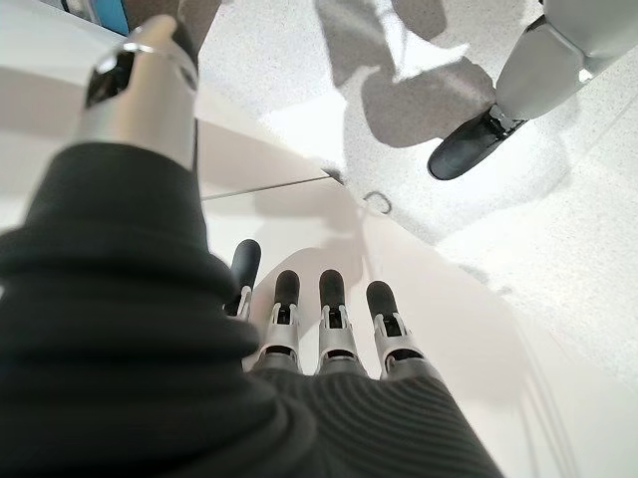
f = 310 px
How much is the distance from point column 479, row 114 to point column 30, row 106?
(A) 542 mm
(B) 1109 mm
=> A
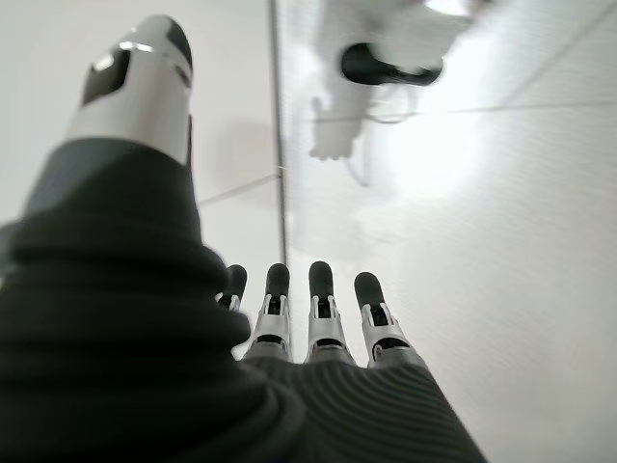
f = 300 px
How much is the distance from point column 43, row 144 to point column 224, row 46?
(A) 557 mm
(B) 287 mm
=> B
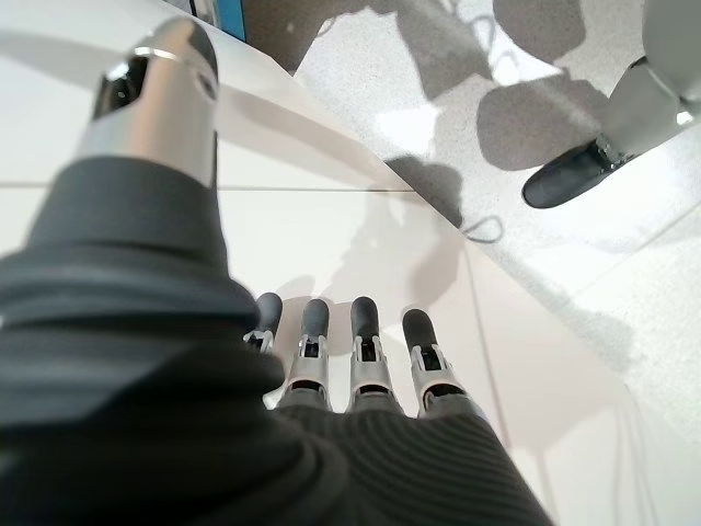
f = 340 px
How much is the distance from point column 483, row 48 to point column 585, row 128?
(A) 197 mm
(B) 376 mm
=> A
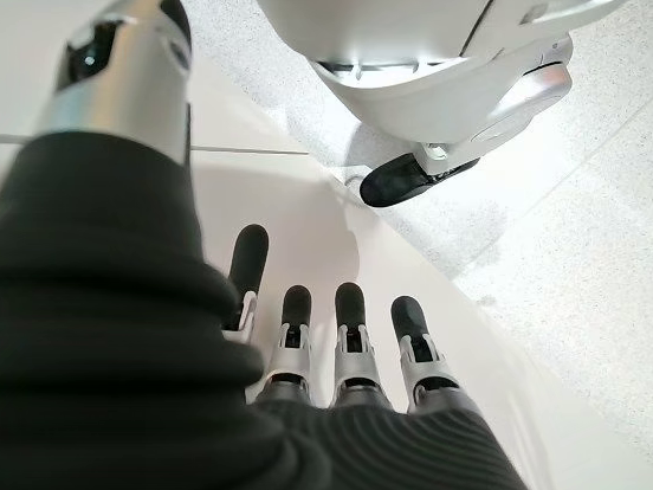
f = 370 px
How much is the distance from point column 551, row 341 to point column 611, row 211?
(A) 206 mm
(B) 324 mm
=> A
